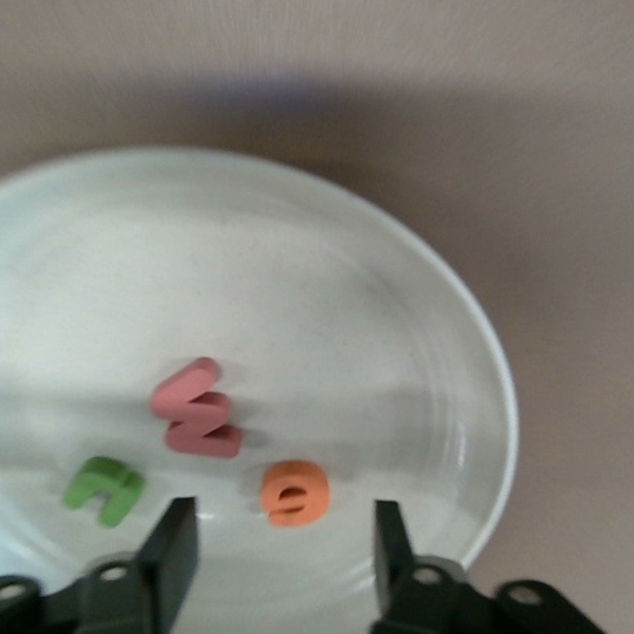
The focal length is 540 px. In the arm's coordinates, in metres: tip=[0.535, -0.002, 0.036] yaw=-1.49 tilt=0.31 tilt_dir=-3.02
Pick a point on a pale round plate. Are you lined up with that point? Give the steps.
Pale round plate: pixel (91, 272)
Spot straight below the gripper: (291, 471)
Offset right in the picture ~ -0.057 m
Offset up in the picture ~ 0.073 m
Picture right, in the arm's axes = (cos(yaw), sin(yaw)) = (cos(-1.49), sin(-1.49)) = (0.081, -0.997)
Picture up, in the arm's axes = (-sin(yaw), cos(yaw)) = (0.997, 0.081)
Move = offset right * picture right + offset up * picture up = -0.057 * (0.081, -0.997) + 0.073 * (0.997, 0.081) = (0.068, 0.063) m
Target = tip + move = (0.535, -0.002) + (0.068, 0.063) = (0.603, 0.061) m
Length of the move = sqrt(0.068**2 + 0.063**2) = 0.093 m
Lined up (within 0.02 m)? 0.093 >= 0.02, so no
